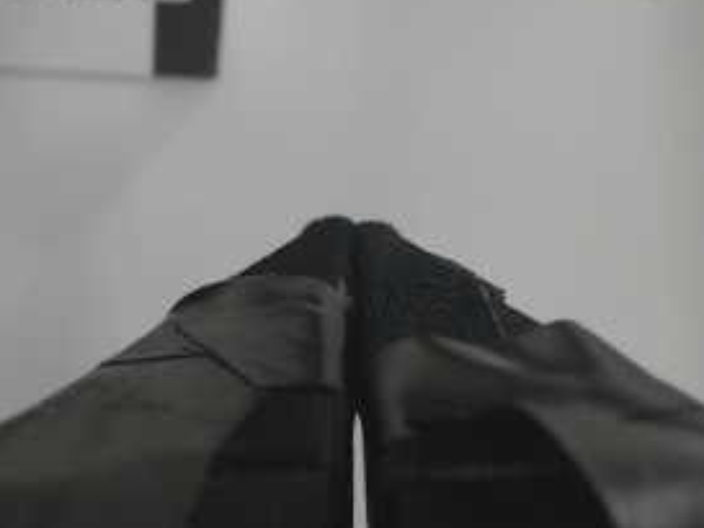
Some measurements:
**Question:** How far into the scene is pixel column 545, row 9, counting from the camera?
**Answer:** Roughly 38.9 centimeters

**Question:** Tell me how far into the scene pixel column 14, row 305 sits, measured from the camera.
**Answer:** Roughly 31.3 centimeters

**Question:** What is the depth value of pixel column 697, row 359?
**Answer:** Roughly 32.4 centimeters

**Question:** How far off is pixel column 473, row 240 from pixel column 109, row 176?
**Answer:** Roughly 7.6 centimeters

**Question:** Pixel column 212, row 114 is how far from the camera?
**Answer:** Roughly 35.3 centimeters

**Question:** From this vantage point, how far off is pixel column 109, row 176?
**Answer:** Roughly 33.8 centimeters

**Question:** How far is pixel column 545, row 9 located from pixel column 14, row 305?
**Answer:** Roughly 15.1 centimeters

